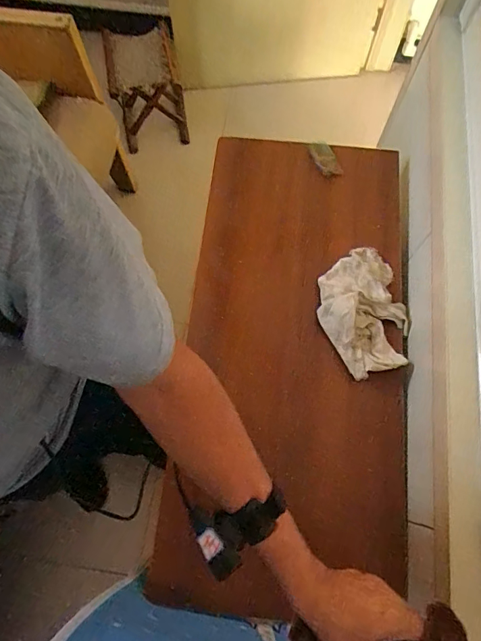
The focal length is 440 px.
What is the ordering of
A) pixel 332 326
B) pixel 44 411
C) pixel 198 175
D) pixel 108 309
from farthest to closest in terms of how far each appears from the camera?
1. pixel 198 175
2. pixel 332 326
3. pixel 44 411
4. pixel 108 309

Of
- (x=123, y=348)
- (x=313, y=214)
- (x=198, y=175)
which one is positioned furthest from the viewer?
(x=198, y=175)

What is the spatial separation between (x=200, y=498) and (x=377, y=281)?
52.5cm

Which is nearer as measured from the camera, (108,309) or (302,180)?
(108,309)

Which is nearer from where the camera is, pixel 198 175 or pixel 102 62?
pixel 102 62

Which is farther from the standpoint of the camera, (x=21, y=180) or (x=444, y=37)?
(x=444, y=37)

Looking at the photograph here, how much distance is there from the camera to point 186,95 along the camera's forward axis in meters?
1.88

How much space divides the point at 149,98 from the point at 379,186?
103.7 cm

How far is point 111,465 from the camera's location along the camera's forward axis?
3.642 ft

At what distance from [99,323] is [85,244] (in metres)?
0.07

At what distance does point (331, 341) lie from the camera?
788mm

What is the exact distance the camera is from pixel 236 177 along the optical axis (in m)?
0.94

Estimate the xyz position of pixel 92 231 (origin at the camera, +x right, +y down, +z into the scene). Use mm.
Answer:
(-89, -54, 264)

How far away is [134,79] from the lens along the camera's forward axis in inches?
61.44

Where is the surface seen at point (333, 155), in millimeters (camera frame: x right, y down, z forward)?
(192, -340, 894)

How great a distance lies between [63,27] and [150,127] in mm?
697

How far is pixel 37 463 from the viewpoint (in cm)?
51.3

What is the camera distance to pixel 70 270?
0.855 feet

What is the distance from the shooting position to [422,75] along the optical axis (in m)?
0.99

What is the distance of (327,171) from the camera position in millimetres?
909

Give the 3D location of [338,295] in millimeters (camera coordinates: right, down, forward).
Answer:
(174, -45, 775)

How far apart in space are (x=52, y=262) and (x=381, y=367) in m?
0.62
